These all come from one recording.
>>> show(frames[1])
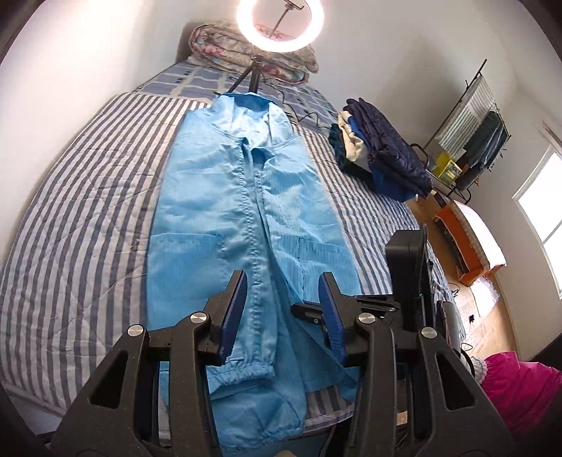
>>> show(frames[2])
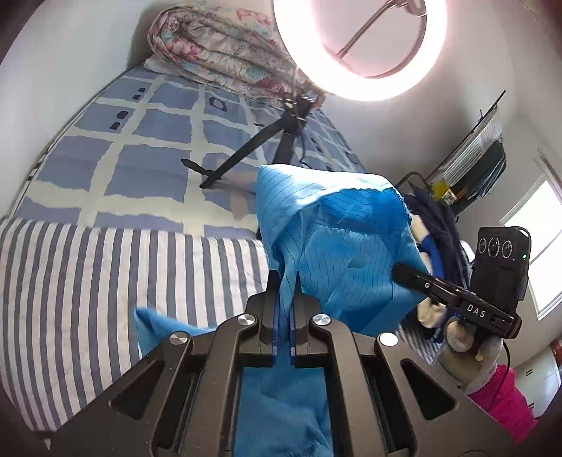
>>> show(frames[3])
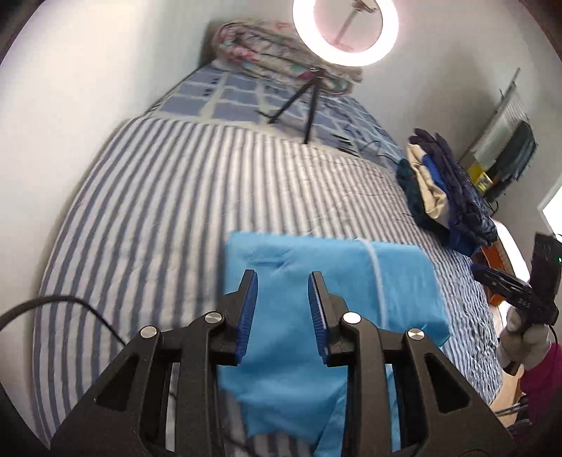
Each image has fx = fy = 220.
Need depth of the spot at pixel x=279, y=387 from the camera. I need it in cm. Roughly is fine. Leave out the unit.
15

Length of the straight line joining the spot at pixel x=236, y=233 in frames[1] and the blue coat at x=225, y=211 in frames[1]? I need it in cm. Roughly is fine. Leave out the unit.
4

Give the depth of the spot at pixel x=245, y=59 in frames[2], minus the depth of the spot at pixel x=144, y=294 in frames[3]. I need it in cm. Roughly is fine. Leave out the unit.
38

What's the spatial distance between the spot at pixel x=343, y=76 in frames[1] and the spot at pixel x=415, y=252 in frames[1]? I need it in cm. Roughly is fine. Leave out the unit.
186

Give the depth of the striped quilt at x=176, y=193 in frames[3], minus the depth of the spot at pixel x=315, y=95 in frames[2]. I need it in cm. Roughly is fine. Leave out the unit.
-48

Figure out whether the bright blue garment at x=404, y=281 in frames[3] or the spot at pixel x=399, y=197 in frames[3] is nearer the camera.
bright blue garment at x=404, y=281 in frames[3]

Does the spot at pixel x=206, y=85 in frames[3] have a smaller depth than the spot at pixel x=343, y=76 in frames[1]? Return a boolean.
True

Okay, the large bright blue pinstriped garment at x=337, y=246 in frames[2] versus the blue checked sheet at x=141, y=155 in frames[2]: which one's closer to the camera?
large bright blue pinstriped garment

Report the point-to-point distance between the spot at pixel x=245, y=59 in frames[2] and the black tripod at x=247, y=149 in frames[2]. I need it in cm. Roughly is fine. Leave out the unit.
52

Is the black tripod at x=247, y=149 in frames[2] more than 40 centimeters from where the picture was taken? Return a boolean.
False

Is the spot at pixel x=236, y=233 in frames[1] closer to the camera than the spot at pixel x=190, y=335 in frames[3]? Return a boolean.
False

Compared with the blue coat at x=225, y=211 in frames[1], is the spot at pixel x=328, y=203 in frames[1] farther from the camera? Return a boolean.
True

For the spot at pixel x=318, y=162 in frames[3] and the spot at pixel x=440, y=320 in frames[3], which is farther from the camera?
spot at pixel x=318, y=162 in frames[3]

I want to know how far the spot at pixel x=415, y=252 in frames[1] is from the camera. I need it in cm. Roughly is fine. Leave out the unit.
14

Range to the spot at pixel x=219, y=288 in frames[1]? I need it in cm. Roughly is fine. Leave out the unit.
24

